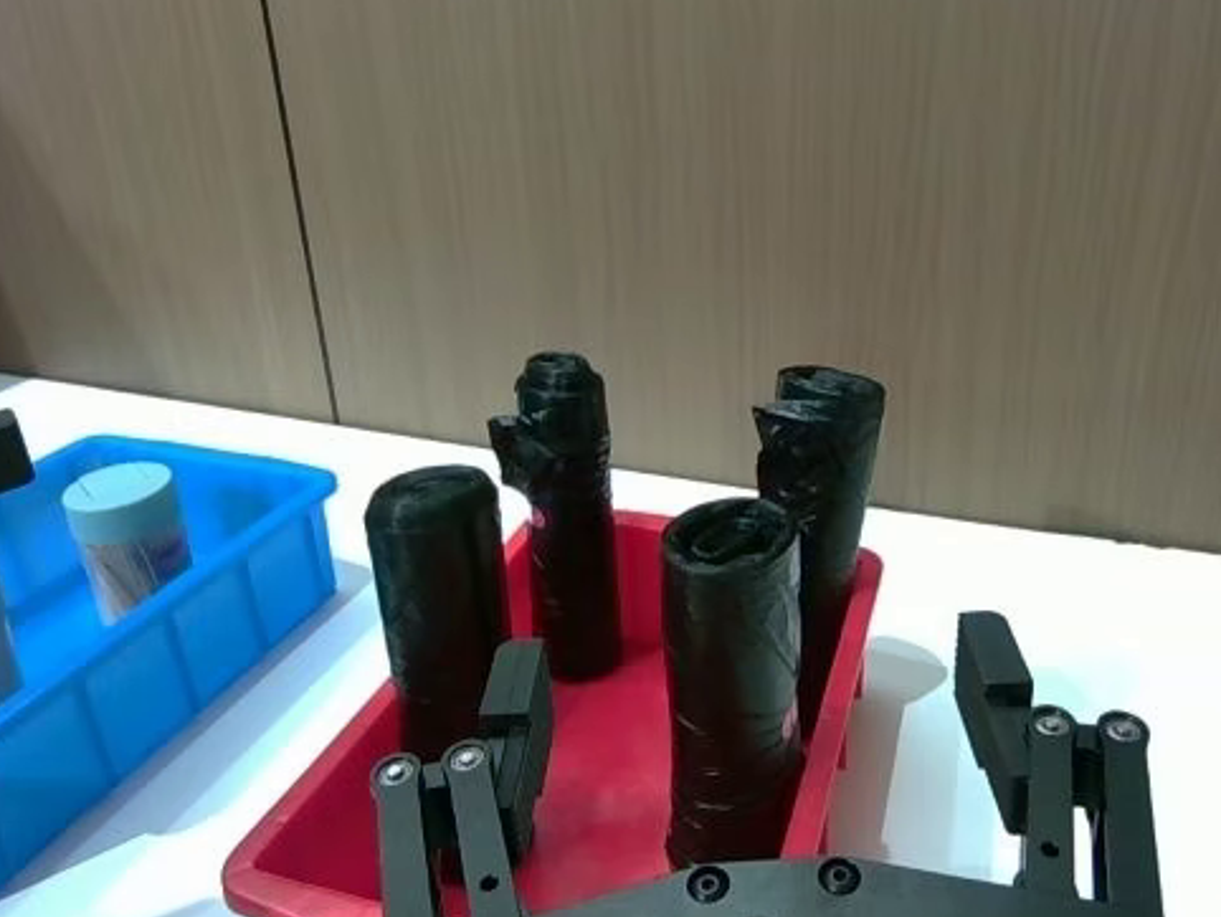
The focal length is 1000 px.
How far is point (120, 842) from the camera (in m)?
0.402
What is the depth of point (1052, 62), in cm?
52.0
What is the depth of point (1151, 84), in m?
0.509
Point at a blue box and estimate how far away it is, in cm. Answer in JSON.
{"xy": [107, 695], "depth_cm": 41.4}
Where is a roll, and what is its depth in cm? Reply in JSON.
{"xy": [730, 621], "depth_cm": 30.2}
